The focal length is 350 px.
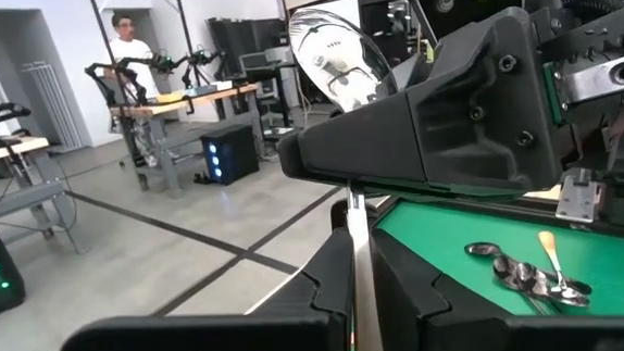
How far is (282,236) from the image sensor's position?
230.6cm

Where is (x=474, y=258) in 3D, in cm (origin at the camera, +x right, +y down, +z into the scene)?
(24.3, 12.3, 51.0)

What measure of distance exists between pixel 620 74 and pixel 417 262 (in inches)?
3.39

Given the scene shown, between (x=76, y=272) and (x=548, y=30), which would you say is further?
(x=76, y=272)

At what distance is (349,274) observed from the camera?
0.074 metres

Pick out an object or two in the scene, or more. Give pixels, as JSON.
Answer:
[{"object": "bowl", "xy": [349, 67]}]

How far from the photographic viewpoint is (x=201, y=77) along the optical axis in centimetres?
361.0

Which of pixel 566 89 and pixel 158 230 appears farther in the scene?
pixel 158 230

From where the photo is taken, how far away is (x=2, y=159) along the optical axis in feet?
7.209

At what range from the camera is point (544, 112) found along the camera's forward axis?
0.101 metres

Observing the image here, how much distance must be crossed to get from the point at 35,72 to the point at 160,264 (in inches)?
185.41

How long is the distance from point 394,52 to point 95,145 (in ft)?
15.201

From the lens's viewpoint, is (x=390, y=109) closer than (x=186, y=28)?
Yes

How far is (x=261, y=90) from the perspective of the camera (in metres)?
4.751

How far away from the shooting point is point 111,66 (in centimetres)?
320.4

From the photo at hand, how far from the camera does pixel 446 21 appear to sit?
0.522 ft

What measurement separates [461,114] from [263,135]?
397.4 cm

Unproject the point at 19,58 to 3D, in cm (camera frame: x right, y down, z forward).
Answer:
(-413.6, -165.9, 517.8)
